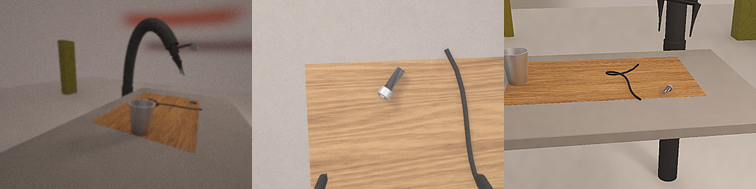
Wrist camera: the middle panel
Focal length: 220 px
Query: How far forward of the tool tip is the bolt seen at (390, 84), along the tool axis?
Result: Around 0.159 metres to go.
